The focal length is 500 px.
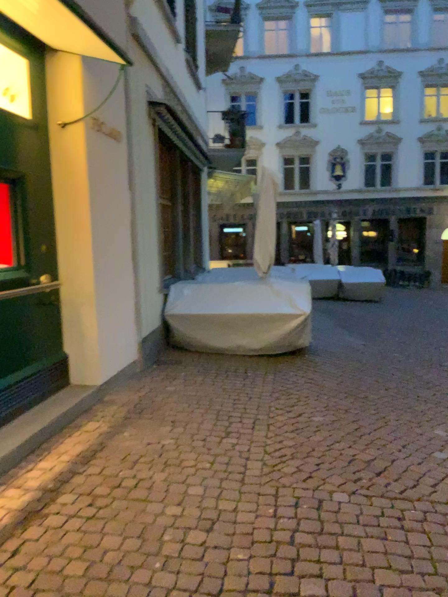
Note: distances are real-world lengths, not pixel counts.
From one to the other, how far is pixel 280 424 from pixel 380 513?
1330 mm

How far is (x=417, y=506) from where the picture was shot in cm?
266

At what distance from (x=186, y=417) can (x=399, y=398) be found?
198 centimetres

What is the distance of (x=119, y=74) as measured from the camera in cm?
461

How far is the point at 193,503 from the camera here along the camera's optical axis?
2.63m

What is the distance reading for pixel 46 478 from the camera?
9.34 feet

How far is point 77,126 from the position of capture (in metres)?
4.16

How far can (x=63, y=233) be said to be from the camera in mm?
4230

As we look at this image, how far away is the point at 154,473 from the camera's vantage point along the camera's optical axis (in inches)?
116

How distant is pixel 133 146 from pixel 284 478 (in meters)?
3.46

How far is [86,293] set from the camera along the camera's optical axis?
432 centimetres

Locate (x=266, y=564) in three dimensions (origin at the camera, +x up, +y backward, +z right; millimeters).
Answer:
(-1188, -2166, 187)

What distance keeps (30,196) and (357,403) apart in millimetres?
3216

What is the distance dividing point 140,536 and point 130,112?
153 inches

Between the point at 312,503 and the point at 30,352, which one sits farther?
the point at 30,352

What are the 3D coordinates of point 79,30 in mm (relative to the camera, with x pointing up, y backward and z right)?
(1778, -3377, -976)

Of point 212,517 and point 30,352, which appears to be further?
point 30,352

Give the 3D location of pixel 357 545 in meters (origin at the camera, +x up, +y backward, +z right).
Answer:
(-1.17, -2.29, 0.62)

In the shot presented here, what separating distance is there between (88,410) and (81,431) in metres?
0.43

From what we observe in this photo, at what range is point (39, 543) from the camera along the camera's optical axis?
7.40ft
